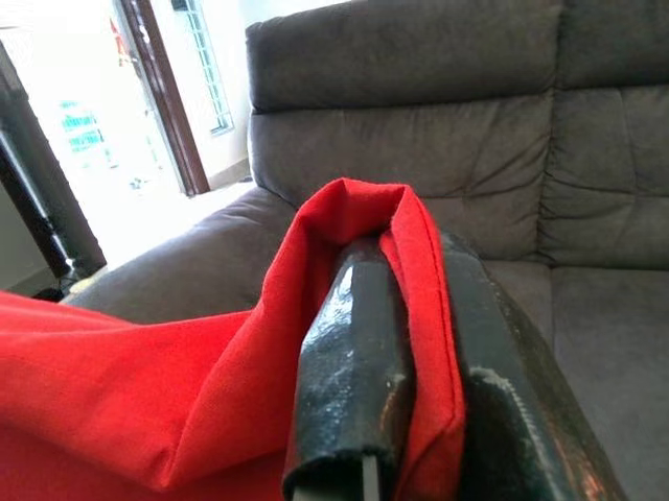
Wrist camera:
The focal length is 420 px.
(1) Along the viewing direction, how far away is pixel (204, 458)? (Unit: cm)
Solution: 7.8cm.
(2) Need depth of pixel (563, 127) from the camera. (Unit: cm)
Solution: 76.1cm.
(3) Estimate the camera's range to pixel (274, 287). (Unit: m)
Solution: 0.080m.
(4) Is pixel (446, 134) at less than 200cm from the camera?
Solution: Yes.
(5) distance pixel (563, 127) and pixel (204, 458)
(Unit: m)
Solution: 0.852m.
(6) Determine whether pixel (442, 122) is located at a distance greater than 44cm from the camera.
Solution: Yes.
